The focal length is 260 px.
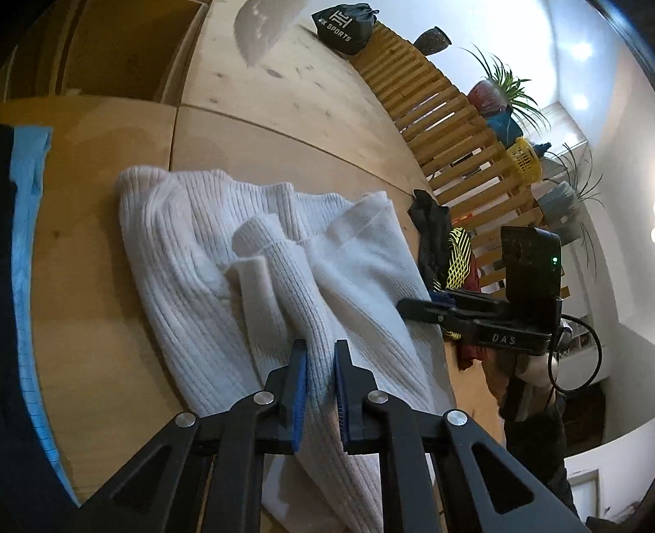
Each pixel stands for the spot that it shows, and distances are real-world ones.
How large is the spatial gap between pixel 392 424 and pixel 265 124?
0.30 m

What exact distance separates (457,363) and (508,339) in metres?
0.24

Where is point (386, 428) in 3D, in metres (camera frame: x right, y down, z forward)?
(0.017, 0.046, 0.062)

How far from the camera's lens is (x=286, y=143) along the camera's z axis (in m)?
0.27

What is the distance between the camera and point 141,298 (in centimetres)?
10.6

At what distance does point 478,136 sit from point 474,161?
8.2 centimetres

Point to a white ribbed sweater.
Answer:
(209,247)

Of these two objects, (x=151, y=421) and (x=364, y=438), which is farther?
(x=151, y=421)

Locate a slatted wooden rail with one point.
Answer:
(450,134)

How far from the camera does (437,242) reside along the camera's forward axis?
0.42 metres

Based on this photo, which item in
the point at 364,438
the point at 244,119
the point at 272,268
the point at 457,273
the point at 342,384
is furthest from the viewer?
the point at 457,273

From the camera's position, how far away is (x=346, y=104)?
1.581 ft

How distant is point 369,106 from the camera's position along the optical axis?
61.4 centimetres

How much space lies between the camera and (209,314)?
11.8 cm

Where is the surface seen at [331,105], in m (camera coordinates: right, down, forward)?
(0.008, -0.300, 0.413)

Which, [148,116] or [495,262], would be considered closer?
[148,116]

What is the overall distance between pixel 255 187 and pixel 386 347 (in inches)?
6.26

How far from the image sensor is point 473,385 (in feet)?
1.31

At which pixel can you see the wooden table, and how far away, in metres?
(283, 118), 0.284 metres

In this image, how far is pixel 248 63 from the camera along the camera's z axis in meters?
0.29
